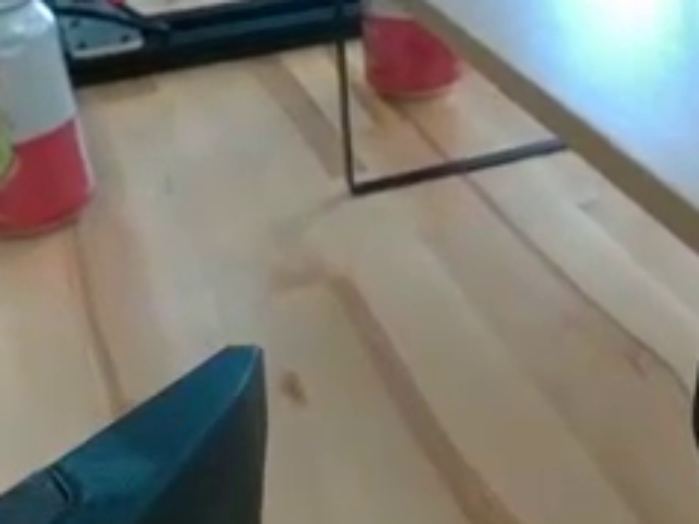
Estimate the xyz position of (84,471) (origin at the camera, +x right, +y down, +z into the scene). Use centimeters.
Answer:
(-2.0, 1.6, 7.6)

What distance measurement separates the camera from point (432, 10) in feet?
1.190

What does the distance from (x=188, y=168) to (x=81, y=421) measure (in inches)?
8.49

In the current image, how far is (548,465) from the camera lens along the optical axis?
361 mm

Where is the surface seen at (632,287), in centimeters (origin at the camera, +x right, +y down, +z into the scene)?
(13.4, 1.2, 45.0)

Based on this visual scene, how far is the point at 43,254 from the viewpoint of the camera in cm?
51.1

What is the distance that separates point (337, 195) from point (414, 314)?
0.120 meters

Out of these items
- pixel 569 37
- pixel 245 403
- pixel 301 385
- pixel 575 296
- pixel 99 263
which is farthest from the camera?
pixel 99 263

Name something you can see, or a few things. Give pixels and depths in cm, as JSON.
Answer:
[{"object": "shelf", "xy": [658, 96], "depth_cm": 28.6}]

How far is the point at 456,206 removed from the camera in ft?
1.705

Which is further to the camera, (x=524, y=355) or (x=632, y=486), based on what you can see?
(x=524, y=355)

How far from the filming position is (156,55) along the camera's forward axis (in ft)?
2.299

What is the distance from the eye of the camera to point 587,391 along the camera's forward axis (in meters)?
0.394

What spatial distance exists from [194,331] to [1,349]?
3.39 inches

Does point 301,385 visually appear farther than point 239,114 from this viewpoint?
No

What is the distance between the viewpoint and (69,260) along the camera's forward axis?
1.651 ft

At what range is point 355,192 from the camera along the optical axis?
542mm

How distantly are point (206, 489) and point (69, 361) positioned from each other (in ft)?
1.209
